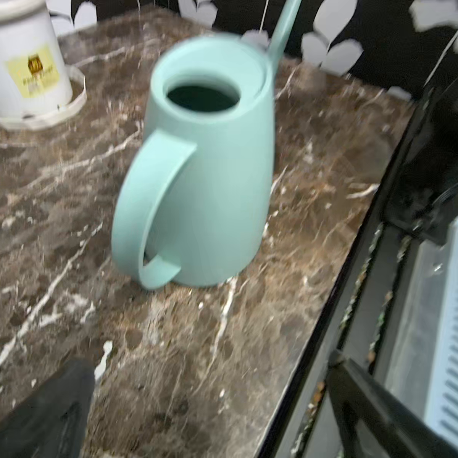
Operator: How far left or right of the fingertips is the watering can at 191,210?
Robot: Estimate: 0.013 metres left.
Operator: Is the watering can at 191,210 still farther away than 0.04 metres along the line the tool tip is pointing?
Robot: yes
Operator: How far does the handle at 166,151 sit to either side of the jaws?
Robot: Estimate: 0.026 metres left.
Operator: How deep is the handle at 166,151 relative to the fingertips, in the gripper's pointing direction?
Robot: Something like 0.095 metres.
